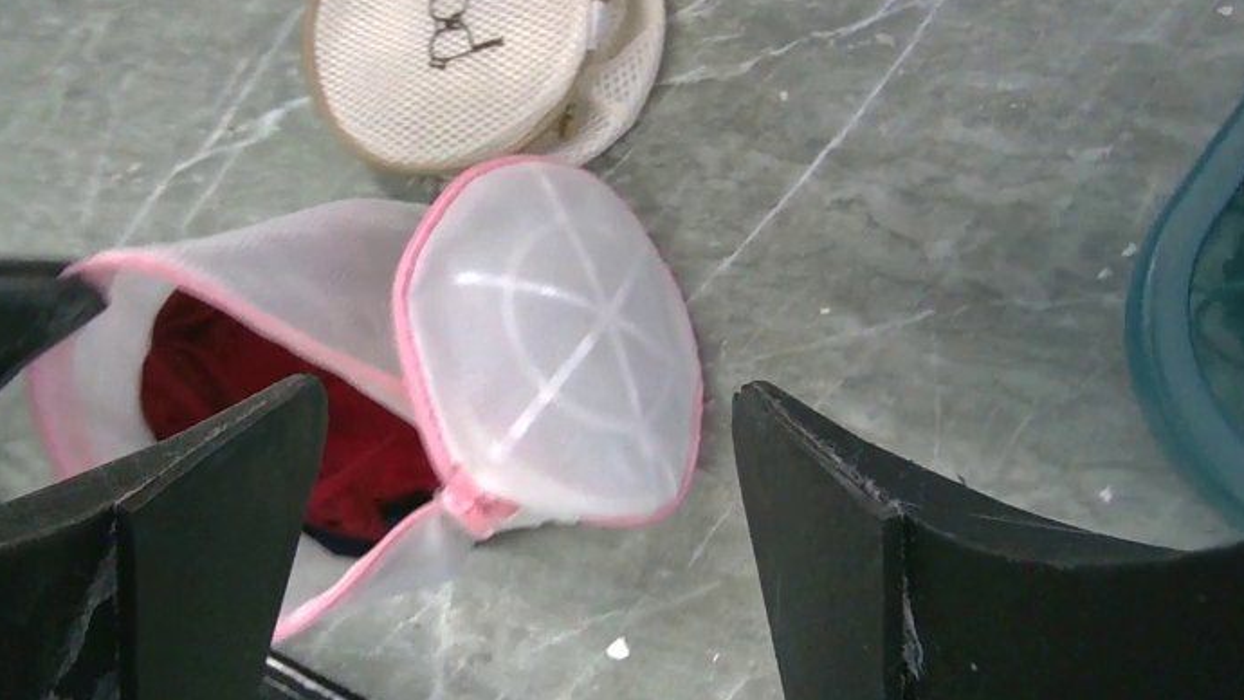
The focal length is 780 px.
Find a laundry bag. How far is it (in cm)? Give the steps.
Pixel: (478, 313)
Edge pixels: (324, 205), (415, 586)
Size in the image = sqrt((415 - 324)**2 + (586 - 205)**2) = 392 px
Actual size ~ 15.5 cm
Distance = focal length * actual size / size in the image = 780 * 15.5 / 392 = 30.8 cm
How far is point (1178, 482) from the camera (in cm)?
31.6
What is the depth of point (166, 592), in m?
0.090
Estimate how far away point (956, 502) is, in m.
0.085
